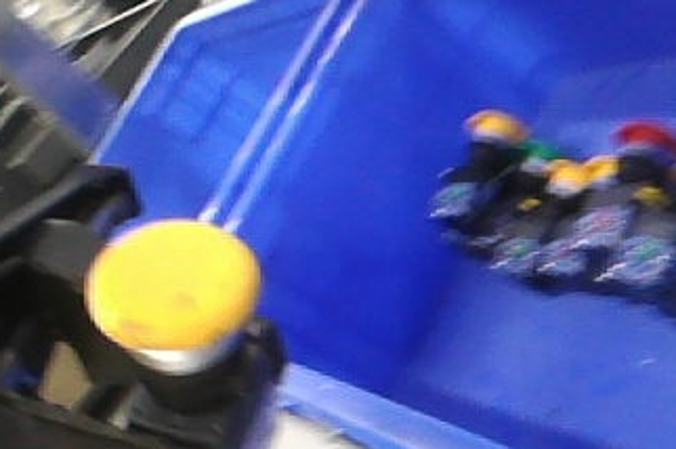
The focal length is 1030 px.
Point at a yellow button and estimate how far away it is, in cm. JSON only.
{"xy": [173, 284], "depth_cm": 22.6}
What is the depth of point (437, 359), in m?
0.686
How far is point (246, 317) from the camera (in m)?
0.228
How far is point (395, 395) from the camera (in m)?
0.704
